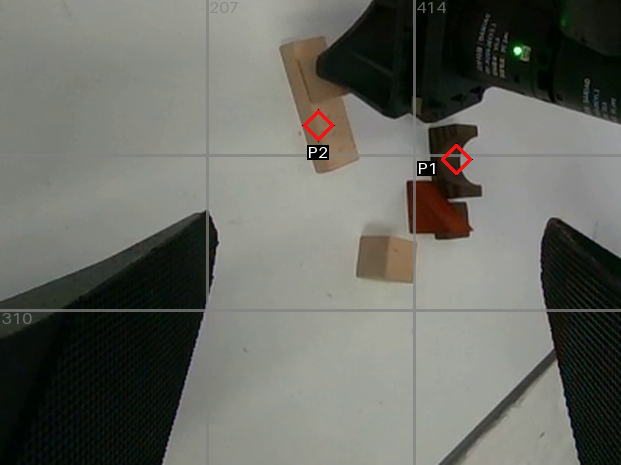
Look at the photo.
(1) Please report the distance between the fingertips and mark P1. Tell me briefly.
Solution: It measures 372 mm.
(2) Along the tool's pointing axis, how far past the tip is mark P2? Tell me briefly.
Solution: Around 194 mm to go.
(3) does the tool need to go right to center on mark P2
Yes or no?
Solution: no
